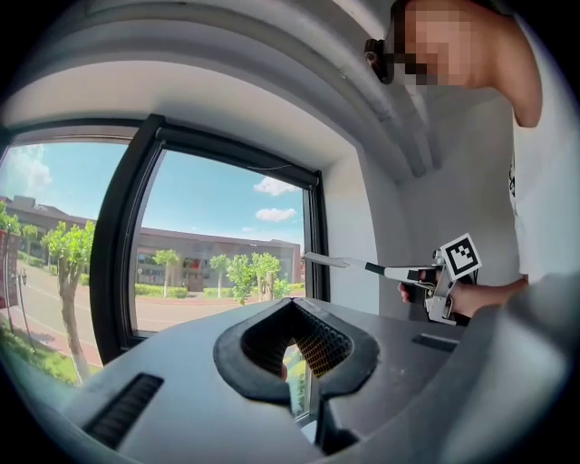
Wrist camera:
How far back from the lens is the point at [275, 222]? Approximately 70.2 cm
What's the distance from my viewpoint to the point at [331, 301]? Approximately 64.3 cm
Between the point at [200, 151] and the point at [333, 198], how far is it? Approximately 68.2 cm
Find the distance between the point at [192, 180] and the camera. Approximately 50.3 cm
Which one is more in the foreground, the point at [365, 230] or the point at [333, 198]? The point at [365, 230]
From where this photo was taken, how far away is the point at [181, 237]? Approximately 45.4 cm
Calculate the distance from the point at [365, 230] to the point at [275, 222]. Approximately 43.3 cm
